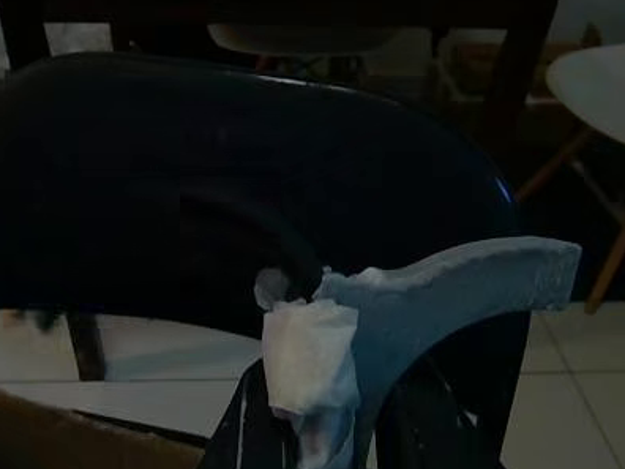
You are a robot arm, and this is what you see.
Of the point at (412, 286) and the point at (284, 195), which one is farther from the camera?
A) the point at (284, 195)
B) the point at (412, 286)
A
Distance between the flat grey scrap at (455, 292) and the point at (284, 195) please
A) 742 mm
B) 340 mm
B
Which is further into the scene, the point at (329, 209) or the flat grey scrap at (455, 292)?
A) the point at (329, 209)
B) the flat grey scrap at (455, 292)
A
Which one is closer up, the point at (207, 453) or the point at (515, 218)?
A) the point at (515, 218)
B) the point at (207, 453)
B
